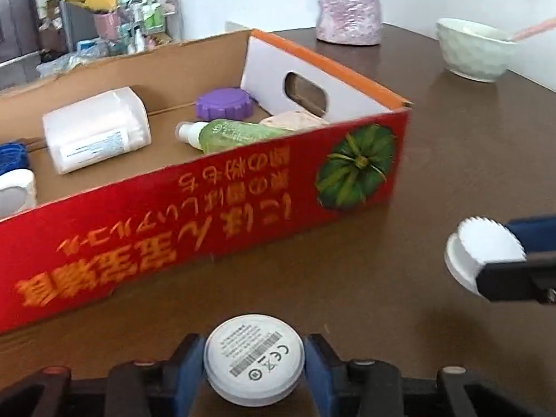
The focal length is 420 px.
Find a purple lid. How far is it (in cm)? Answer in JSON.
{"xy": [224, 103], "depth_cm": 36.0}
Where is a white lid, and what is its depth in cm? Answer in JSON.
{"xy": [7, 195], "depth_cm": 25.7}
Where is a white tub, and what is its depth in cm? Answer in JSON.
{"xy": [96, 129], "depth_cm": 30.4}
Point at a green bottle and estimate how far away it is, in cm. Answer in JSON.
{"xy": [235, 132], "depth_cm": 27.8}
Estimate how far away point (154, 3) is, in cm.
165.9
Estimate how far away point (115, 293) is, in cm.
21.9
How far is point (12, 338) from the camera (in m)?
0.20
